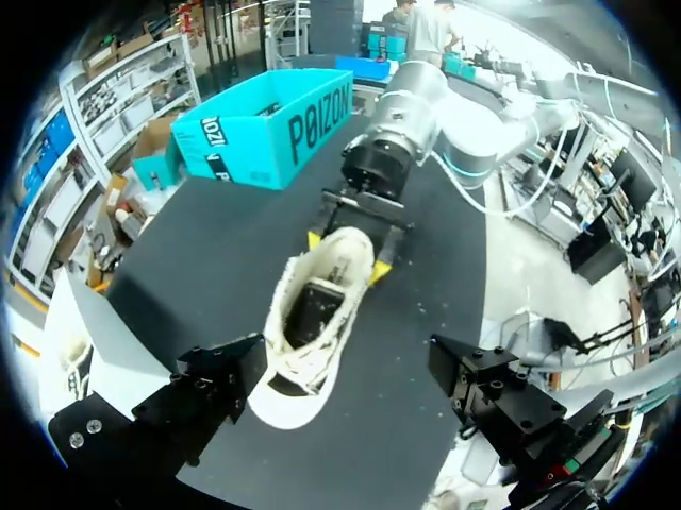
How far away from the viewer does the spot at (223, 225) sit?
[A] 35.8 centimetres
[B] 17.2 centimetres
[A]
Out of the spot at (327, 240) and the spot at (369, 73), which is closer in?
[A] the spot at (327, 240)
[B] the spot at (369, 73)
[A]
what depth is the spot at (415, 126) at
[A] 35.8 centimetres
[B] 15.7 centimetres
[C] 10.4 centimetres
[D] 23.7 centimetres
[D]
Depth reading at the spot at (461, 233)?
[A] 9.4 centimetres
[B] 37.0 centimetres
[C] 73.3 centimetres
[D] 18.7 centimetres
[B]
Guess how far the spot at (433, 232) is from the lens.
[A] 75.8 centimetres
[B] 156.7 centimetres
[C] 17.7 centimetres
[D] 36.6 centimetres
[D]
